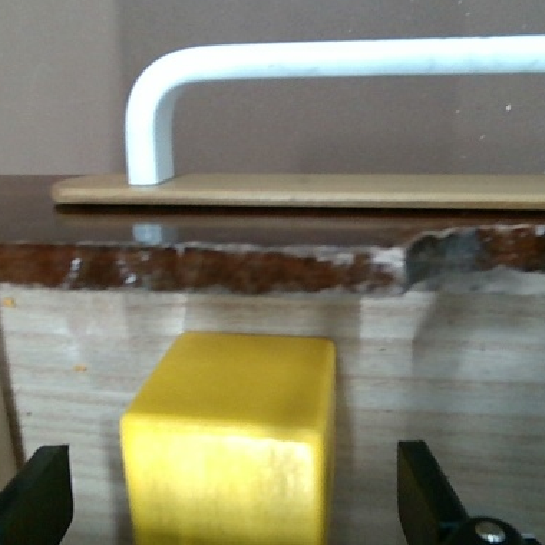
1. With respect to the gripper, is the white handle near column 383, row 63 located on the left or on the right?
Right
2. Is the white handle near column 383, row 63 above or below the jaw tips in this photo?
Above
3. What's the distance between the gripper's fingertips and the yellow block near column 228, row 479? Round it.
3 cm
